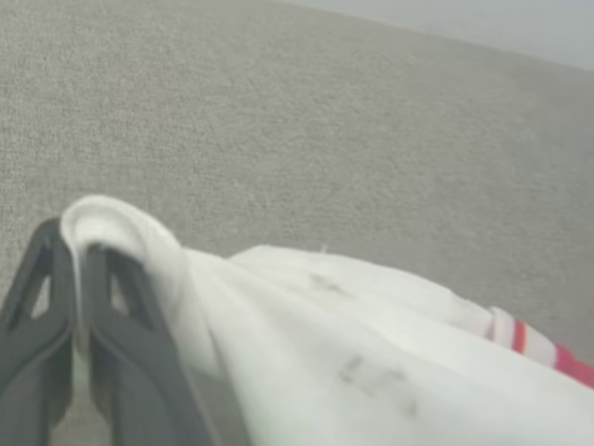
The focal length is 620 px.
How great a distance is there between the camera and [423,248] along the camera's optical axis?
272mm

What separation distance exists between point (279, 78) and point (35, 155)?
0.508 ft

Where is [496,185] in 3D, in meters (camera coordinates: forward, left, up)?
(0.335, -0.091, 0.019)

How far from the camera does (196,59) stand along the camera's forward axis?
31.0 cm

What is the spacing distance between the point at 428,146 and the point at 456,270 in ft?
0.283

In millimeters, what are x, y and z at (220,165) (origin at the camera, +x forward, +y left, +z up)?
(252, 30, 24)

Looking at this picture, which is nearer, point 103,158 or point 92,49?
point 103,158

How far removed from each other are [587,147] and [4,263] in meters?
0.355

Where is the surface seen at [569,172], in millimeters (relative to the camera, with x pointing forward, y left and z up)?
(381, -139, 28)

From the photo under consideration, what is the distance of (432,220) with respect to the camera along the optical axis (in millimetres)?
289

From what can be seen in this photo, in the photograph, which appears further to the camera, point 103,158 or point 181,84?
point 181,84

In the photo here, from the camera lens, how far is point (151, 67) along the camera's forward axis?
0.286 metres

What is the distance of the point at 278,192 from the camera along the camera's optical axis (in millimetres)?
255

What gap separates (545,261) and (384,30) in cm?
20.4

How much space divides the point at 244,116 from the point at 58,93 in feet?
0.284

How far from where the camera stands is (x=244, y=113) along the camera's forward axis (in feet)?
0.946

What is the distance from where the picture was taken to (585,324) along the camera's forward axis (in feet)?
0.933

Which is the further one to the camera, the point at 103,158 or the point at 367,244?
the point at 367,244

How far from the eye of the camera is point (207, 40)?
0.332 metres

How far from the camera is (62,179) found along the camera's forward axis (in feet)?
0.681

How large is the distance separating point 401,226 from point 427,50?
0.207 m
